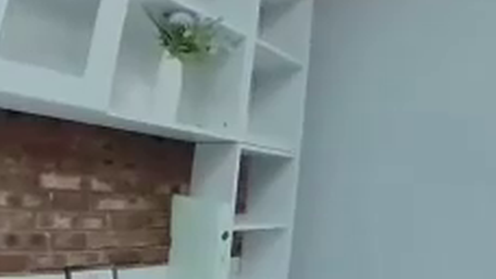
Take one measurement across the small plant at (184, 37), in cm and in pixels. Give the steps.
Real span ≈ 15.5 cm
Opposite edges: (159, 37), (216, 37)
Apparent span = 216 − 159 = 57 px
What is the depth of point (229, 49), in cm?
103.1
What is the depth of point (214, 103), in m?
1.049
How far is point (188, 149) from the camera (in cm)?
120.7
